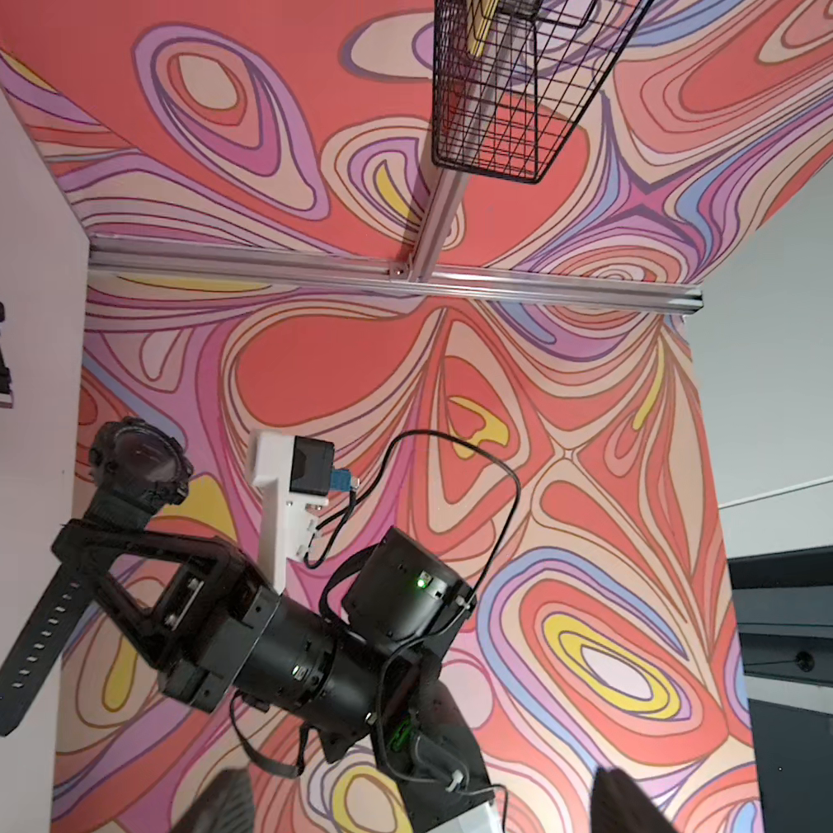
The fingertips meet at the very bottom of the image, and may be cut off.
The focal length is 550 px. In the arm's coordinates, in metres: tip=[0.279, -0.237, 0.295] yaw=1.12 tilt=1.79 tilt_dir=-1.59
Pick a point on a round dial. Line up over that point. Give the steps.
Round dial: at (141, 463)
Going straight down, the gripper lands: left of the image
Error right in the image ≈ -0.235 m, after correcting for the viewing angle (in raw pixels, the point is right of the landing spot)
Error up in the image ≈ -0.054 m
Image right, in the arm's axes = (cos(yaw), sin(yaw)) = (cos(1.12), sin(1.12)) = (0.436, 0.900)
Image up, in the arm's axes = (-sin(yaw), cos(yaw)) = (-0.900, 0.436)
Move = error right × image right + error up × image up = -0.235 × (0.436, 0.900) + (-0.054) × (-0.900, 0.436) = (-0.054, -0.235) m
New position = tip + move = (0.279, -0.237) + (-0.054, -0.235) = (0.225, -0.472) m
Length of the move = √((-0.054)² + (-0.235)²) = 0.241 m
Already lined up (within 0.02 m)? 0.241 ≥ 0.02, so no
